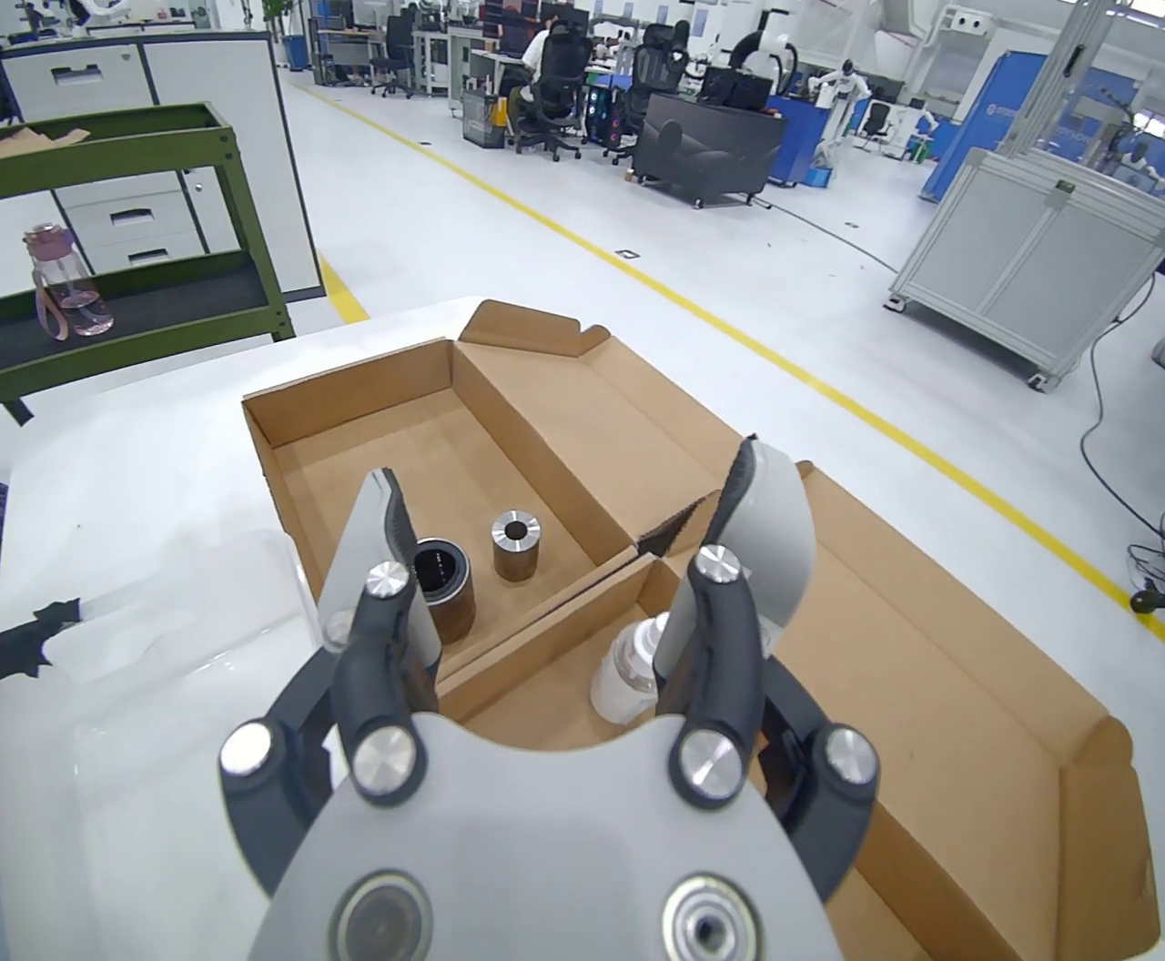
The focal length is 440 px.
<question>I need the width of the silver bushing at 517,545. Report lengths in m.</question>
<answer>0.035 m.</answer>
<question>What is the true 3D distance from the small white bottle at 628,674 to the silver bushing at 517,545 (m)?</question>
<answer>0.132 m.</answer>
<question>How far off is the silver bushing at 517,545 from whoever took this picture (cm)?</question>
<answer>33.7 cm.</answer>
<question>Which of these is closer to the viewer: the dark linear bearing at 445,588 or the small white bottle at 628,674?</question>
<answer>The small white bottle.</answer>
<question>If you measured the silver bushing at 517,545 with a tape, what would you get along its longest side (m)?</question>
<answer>0.061 m.</answer>
